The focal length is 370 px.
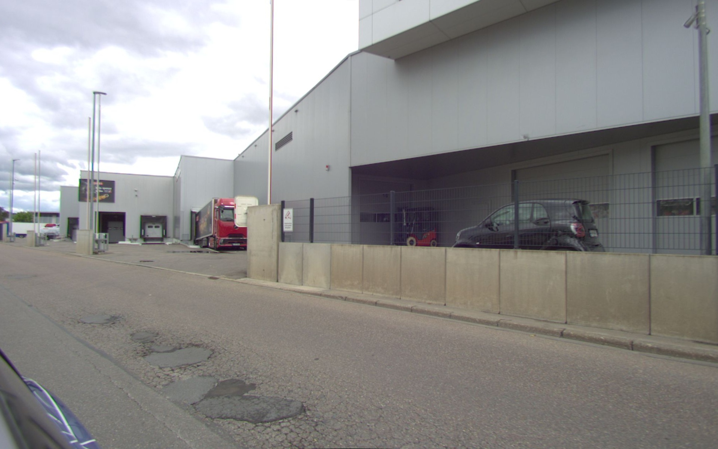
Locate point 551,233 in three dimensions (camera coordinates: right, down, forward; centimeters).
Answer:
(359, 18, 677)

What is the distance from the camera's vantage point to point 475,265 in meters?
6.47

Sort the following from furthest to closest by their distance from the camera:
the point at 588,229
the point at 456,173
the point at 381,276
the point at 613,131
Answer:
1. the point at 456,173
2. the point at 613,131
3. the point at 381,276
4. the point at 588,229

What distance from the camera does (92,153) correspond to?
22.6 meters

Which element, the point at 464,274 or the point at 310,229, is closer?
the point at 464,274

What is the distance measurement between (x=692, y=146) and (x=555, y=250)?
30.3 ft

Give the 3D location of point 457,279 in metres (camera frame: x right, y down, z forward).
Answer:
(1.88, 0.98, 6.70)

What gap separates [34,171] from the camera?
3391 cm

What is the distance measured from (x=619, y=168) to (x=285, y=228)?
11.2m

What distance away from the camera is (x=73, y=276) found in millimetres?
11272

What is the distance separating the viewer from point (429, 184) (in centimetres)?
2120

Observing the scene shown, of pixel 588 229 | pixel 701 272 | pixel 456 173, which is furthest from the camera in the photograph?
pixel 456 173

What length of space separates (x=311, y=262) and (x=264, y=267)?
190 cm

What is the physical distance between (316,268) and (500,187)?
11196 mm

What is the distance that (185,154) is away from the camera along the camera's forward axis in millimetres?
40804

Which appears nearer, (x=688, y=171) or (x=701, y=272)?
(x=701, y=272)

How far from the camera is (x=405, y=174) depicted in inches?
827

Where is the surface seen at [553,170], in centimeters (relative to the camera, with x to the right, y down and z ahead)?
(800, -206, 1492)

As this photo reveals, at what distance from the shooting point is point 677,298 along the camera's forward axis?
4.75 metres

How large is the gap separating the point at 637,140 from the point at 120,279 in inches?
646

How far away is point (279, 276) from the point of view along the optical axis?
32.7ft

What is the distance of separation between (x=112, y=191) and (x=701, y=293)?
61.6 m

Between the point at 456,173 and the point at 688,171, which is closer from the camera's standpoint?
the point at 688,171
